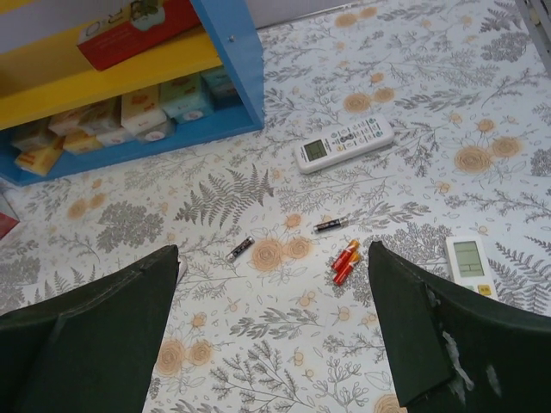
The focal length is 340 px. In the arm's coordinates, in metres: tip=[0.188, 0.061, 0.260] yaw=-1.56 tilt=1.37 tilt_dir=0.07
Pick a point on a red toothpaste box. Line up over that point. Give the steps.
Red toothpaste box: pixel (129, 32)
Where the gripper would land: (345, 334)
Gap right in the image: about -0.229 m
Gap up in the image: about 0.371 m
Image right, in the arm's axes = (cos(yaw), sin(yaw)) = (cos(-1.56), sin(-1.56)) = (0.011, -1.000)
Image up, in the arm's axes = (-sin(yaw), cos(yaw)) = (1.000, 0.011)
Move = gap right * image right + gap up * image up = -0.229 * (0.011, -1.000) + 0.371 * (1.000, 0.011) = (0.368, 0.233) m
Target = tip + move = (0.188, 0.061) + (0.368, 0.233) = (0.556, 0.294) m
Length of the move = sqrt(0.368^2 + 0.233^2) = 0.436 m
Lined up before the move (within 0.02 m)? 0.436 >= 0.02, so no
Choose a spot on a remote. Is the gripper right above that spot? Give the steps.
Remote: pixel (347, 142)
Where the gripper would land: (345, 334)
Gap right in the image: about 0.029 m
Gap up in the image: about 0.240 m
Image right, in the arm's axes = (cos(yaw), sin(yaw)) = (cos(-1.56), sin(-1.56)) = (0.011, -1.000)
Image up, in the arm's axes = (-sin(yaw), cos(yaw)) = (1.000, 0.011)
Move = gap right * image right + gap up * image up = 0.029 * (0.011, -1.000) + 0.240 * (1.000, 0.011) = (0.240, -0.026) m
Target = tip + move = (0.188, 0.061) + (0.240, -0.026) = (0.428, 0.035) m
Length of the move = sqrt(0.240^2 + (-0.026)^2) = 0.241 m
Lined up (within 0.02 m)? 0.241 >= 0.02, so no
